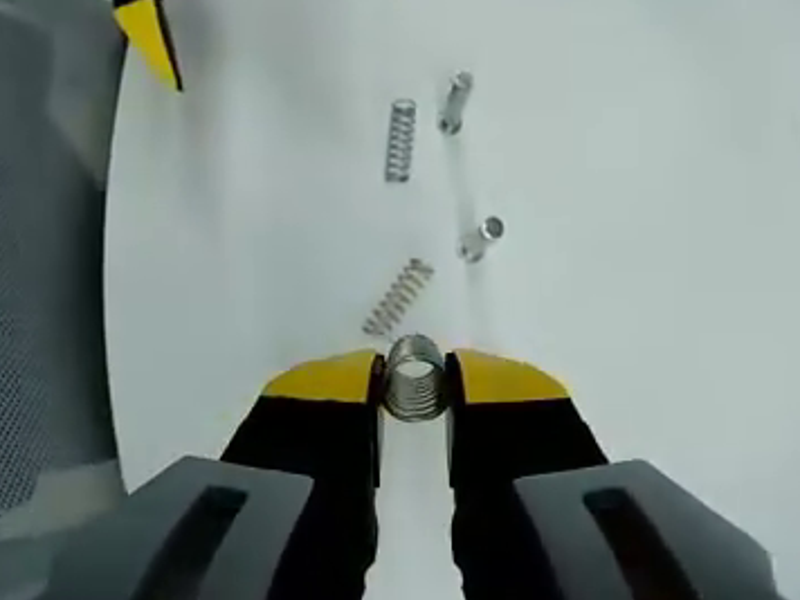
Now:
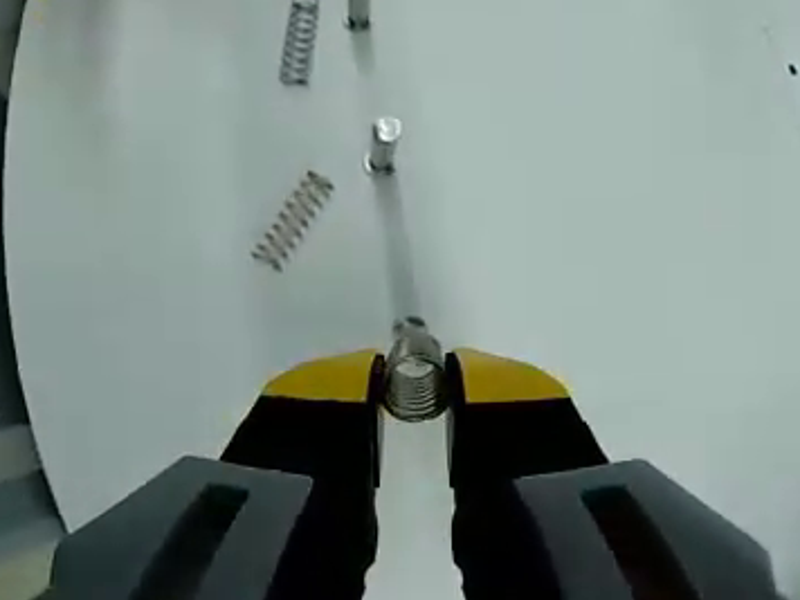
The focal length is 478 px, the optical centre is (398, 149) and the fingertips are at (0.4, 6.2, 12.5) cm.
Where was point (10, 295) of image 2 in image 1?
[112, 352]
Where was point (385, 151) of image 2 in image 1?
[484, 245]
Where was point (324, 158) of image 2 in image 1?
[425, 247]
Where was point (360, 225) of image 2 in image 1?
[453, 302]
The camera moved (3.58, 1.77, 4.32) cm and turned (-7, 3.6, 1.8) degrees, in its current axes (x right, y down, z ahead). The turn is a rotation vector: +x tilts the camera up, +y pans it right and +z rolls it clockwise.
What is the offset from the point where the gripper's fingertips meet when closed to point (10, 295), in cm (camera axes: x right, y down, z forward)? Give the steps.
Same point in image 1: (112, 352)
Lens distortion: too large to triangulate
Depth by eye ≈ 19.8 cm
Right of the camera ≈ -22.5 cm
Down from the camera ≈ 8.4 cm
Offset = (right, down, depth) - fingertips = (-22.5, 8.4, 19.8) - (0.4, 6.2, 12.5) = (-22.9, 2.2, 7.3) cm
Between the fingers? no
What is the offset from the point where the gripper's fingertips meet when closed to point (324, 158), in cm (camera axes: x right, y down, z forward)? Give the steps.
Same point in image 1: (425, 247)
Lens distortion: small
Corrected for the turn = (425, 247) rotated by (7, -3.6, -1.8) degrees = (397, 187)
Parallax in x = 397 - 324 = 73 px
Pixels from centre = 397 - 398 = -1 px
Depth = (focal length * move right - pixels from centre * move ahead) / parallax = (478 * 3.58 - (-1) * 4.32) / 73 = (1711.24 - (-4.32)) / 73 = 1715.56 / 73 = 23.5 cm
Right of the camera = (x - centre x) * depth / focal length = (324 - 398) * 23.5 / 478 = -3.6 cm
Down from the camera = (y - centre y) * depth / focal length = (158 - 149) * 23.5 / 478 = 0.4 cm
Offset = (right, down, depth) - fingertips = (-3.6, 0.4, 23.5) - (0.4, 6.2, 12.5) = (-4.0, -5.8, 11.0) cm
Between the fingers? no
